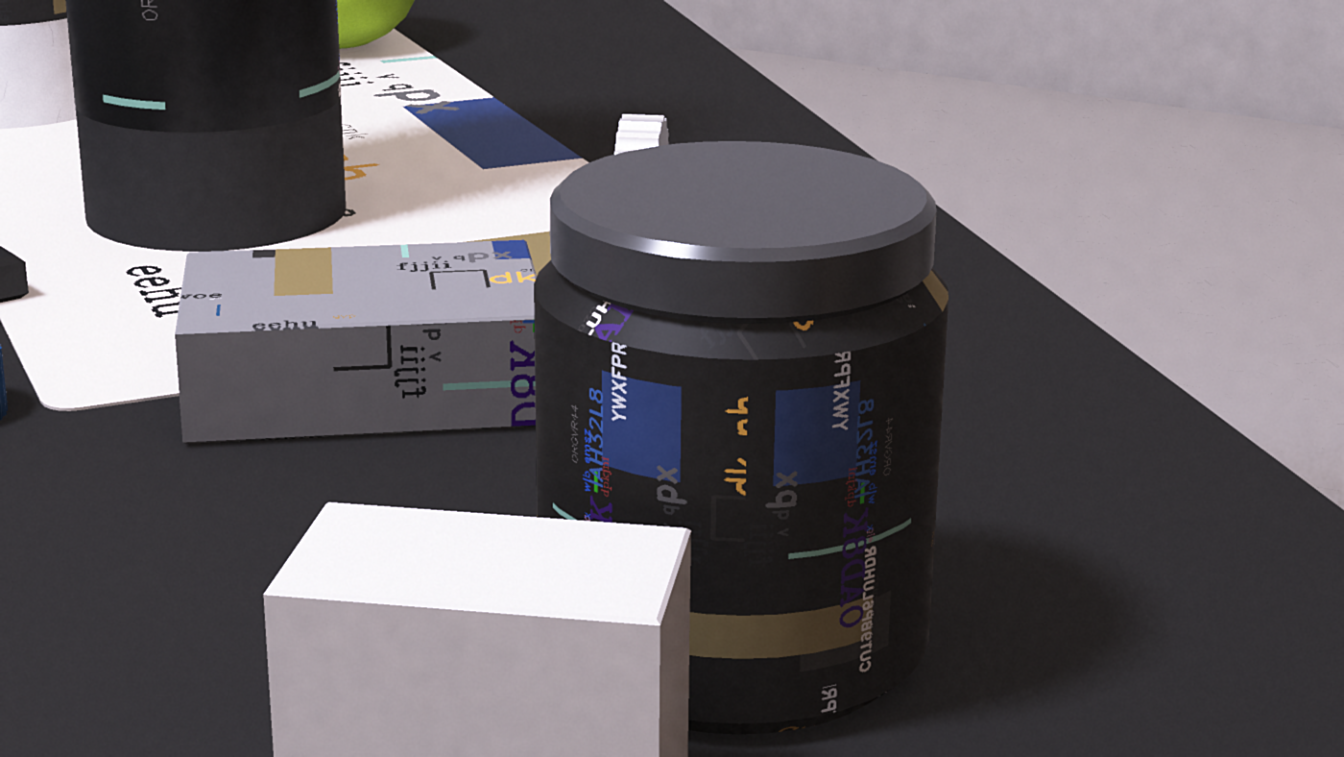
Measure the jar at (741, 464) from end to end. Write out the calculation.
Physical size ~ 12.4 cm
Edge pixels: (741, 141), (741, 733)
Size in pixels = 733 - 141 = 592 px
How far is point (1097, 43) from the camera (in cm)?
432.7
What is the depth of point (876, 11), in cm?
452.4
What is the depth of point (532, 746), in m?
0.40
